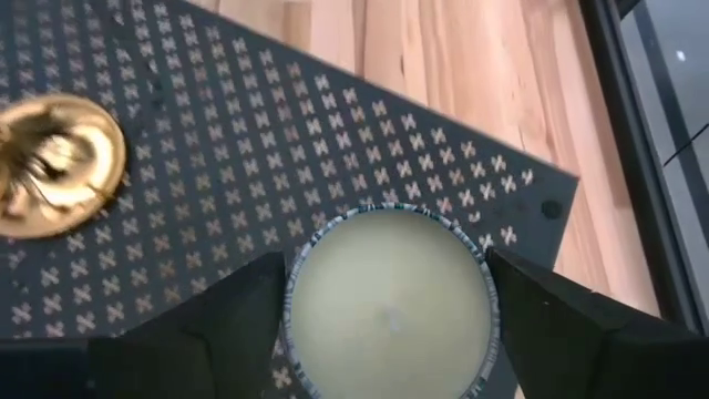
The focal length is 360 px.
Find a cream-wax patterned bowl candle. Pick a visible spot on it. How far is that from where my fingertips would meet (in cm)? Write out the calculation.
Where the fingertips would meet: at (386, 263), depth ≈ 10.9 cm
Cream-wax patterned bowl candle: at (392, 315), depth ≈ 9.4 cm
Ahead = object depth - fingertip depth = 9.4 - 10.9 = -1.5 cm
Right of the fingertips ≈ 0.0 cm
Down from the fingertips ≈ 1.1 cm
Distance = sqrt(ahead^2 + right^2 + down^2) = sqrt((-1.5)^2 + 0.0^2 + 1.1^2) = 1.9 cm
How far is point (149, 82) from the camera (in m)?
0.18
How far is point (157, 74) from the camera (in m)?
0.18
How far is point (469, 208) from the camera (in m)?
0.17
